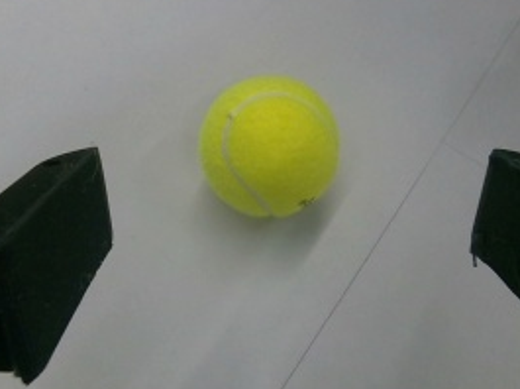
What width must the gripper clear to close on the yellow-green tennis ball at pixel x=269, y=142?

0.061m.

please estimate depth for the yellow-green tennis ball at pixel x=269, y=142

0.174m.

